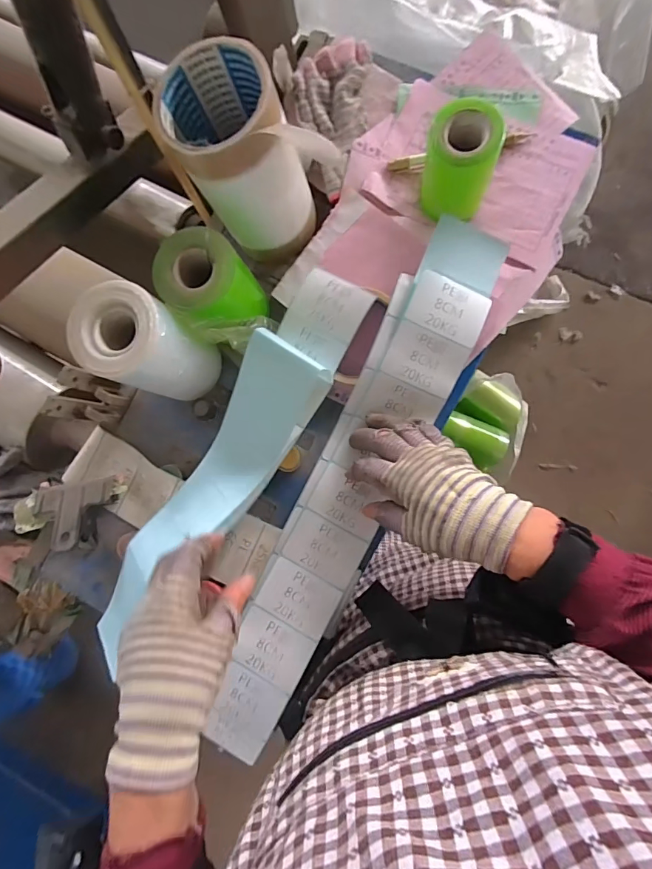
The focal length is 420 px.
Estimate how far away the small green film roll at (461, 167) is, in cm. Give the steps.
Opposite edges: (477, 96), (435, 222)
Real size ≈ 11.5 cm
Size in pixels = √((477 - 435)² + (222 - 96)²) = 133 px
Distance from the camera = focal length × real size / size in pixels = 420 × 11.5 / 133 = 36.3 cm
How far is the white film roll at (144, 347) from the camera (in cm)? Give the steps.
Opposite edges: (68, 315), (221, 364)
Real size ≈ 14.1 cm
Size in pixels = √((221 - 68)² + (364 - 315)²) = 161 px
Distance from the camera = focal length × real size / size in pixels = 420 × 14.1 / 161 = 36.8 cm
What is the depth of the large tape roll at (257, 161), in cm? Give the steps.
Opposite edges: (174, 58), (314, 232)
Real size ≈ 19.0 cm
Size in pixels = √((314 - 174)² + (232 - 58)²) = 223 px
Distance from the camera = focal length × real size / size in pixels = 420 × 19.0 / 223 = 35.8 cm
